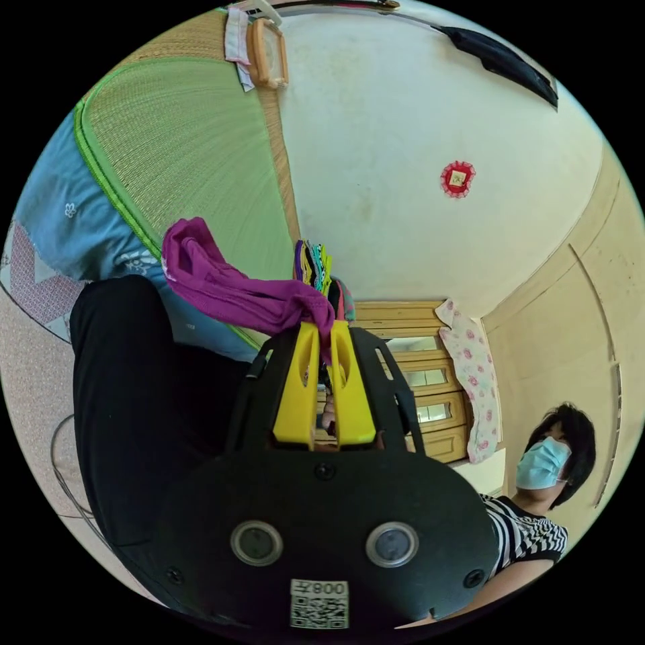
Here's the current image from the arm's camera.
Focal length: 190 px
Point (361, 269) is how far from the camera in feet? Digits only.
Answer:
6.2
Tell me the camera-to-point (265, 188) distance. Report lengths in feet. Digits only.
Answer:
2.2
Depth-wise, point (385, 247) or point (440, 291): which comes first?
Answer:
point (385, 247)
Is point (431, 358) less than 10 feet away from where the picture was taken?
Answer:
yes
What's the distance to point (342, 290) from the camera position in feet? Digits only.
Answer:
6.3
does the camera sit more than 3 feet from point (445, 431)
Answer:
yes
